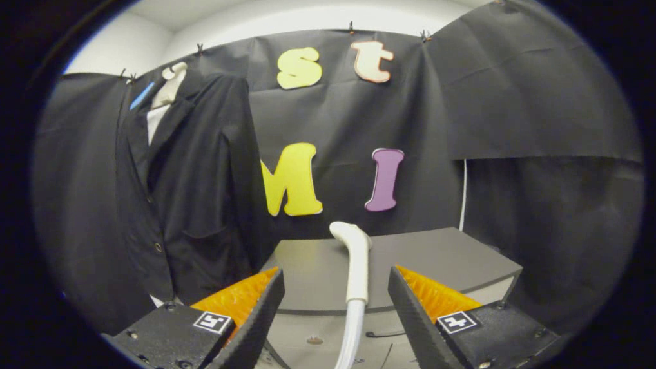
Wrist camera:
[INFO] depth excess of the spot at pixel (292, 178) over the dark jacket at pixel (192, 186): 480mm.
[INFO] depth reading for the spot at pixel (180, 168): 333mm.
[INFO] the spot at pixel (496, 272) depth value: 272mm.
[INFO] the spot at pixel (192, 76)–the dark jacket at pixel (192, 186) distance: 307mm.
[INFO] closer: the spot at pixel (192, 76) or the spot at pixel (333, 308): The spot at pixel (333, 308).
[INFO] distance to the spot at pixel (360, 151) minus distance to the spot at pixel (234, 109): 468mm.
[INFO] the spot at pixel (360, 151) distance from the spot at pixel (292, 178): 300mm.
